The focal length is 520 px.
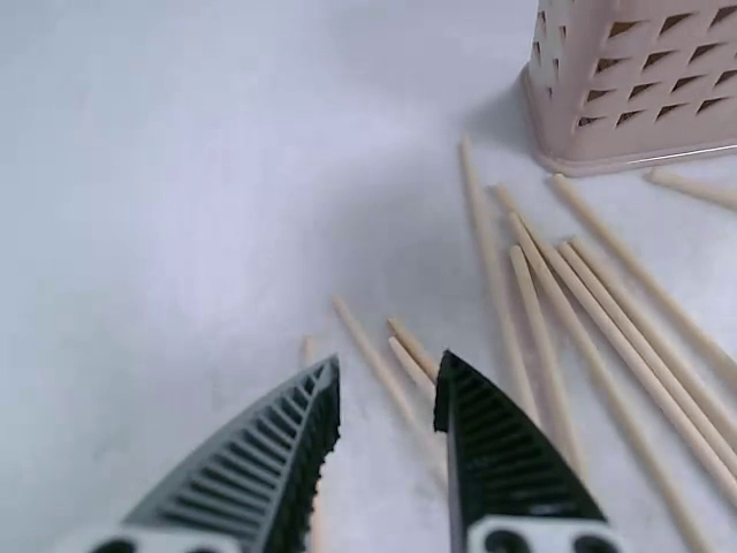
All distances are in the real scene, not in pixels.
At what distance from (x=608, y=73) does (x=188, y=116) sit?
7.26 inches

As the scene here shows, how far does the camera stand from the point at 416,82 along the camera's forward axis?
24.1cm

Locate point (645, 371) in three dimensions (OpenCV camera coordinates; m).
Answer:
(0.102, 0.036, 0.187)

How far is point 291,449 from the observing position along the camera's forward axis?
98 millimetres

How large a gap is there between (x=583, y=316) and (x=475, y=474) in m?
0.121

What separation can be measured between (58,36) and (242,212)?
0.160m

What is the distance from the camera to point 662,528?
17.2 cm

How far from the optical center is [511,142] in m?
0.225

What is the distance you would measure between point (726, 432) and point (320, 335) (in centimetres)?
14.6

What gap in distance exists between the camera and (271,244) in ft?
0.737

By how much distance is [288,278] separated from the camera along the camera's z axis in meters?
0.218

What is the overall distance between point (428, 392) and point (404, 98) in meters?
0.132

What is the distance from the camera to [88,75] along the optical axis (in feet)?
0.894

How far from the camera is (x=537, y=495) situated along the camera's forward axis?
0.089m

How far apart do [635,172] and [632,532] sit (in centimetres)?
13.5

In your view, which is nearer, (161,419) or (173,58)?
(161,419)

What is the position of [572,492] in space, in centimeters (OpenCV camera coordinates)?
(3.7, 3.8, 8.9)

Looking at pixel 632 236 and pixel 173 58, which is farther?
pixel 173 58

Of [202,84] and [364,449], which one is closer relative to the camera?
[364,449]

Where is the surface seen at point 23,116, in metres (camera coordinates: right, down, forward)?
(-0.171, -0.078, 0.269)

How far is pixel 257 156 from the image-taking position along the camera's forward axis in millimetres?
240
